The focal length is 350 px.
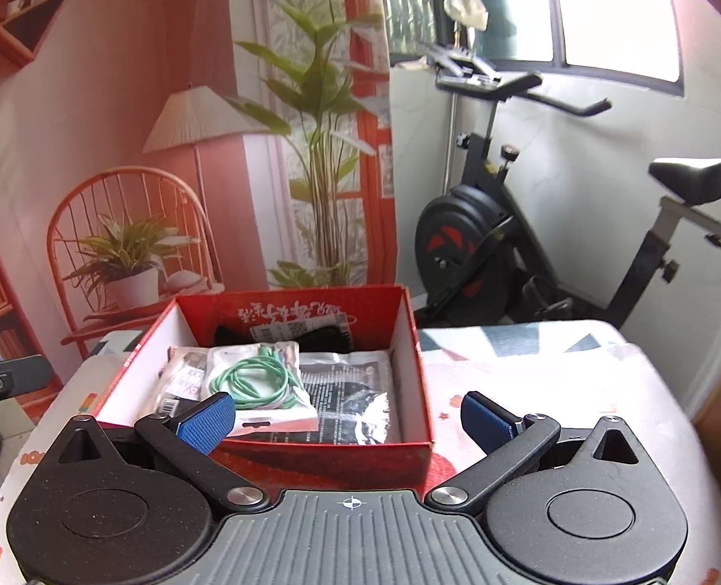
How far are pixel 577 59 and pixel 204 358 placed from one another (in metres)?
1.414

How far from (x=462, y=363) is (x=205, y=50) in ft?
2.585

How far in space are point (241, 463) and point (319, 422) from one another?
79 mm

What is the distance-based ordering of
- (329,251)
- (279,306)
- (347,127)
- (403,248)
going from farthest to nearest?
(403,248) → (329,251) → (347,127) → (279,306)

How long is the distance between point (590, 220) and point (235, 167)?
102.7cm

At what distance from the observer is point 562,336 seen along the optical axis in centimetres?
51.3

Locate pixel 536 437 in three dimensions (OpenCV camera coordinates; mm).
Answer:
(45, 36, 75)

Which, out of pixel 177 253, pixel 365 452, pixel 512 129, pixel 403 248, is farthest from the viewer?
pixel 403 248

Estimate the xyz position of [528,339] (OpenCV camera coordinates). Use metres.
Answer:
(0.274, 0.073, 0.517)

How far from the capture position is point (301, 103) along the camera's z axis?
71.6cm

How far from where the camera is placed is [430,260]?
1.257 meters

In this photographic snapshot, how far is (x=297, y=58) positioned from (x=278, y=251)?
0.483 metres

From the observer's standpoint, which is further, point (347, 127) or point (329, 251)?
point (329, 251)

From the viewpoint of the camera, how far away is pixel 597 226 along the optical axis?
2.905 ft

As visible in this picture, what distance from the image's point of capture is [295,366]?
14.00 inches

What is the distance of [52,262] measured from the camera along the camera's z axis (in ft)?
1.845

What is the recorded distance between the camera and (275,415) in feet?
0.918

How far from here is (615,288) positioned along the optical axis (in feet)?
2.837

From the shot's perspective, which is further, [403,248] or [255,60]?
[403,248]

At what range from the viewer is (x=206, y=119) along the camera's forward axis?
0.632m

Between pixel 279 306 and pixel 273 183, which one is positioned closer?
pixel 279 306

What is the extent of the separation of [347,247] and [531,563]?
36.19 inches

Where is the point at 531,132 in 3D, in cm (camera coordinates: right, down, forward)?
(59.7, -56.5, 101.6)
